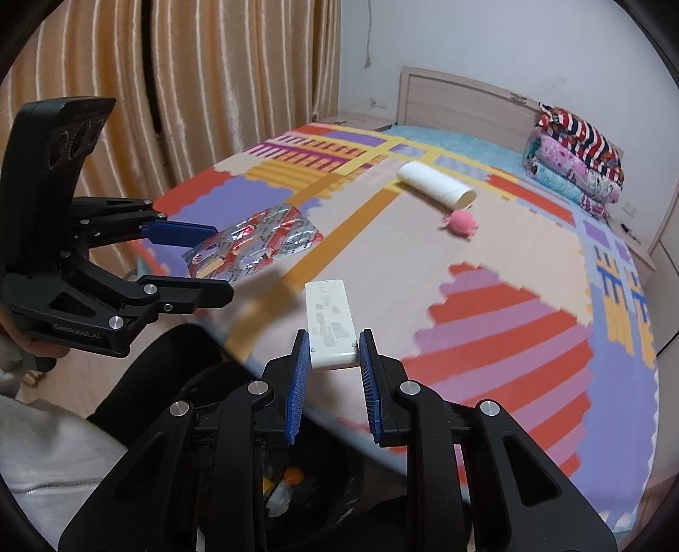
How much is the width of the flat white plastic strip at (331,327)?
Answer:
~2.3 cm
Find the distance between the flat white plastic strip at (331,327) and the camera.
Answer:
~13.1 cm
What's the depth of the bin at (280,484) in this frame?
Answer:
~29.8 cm
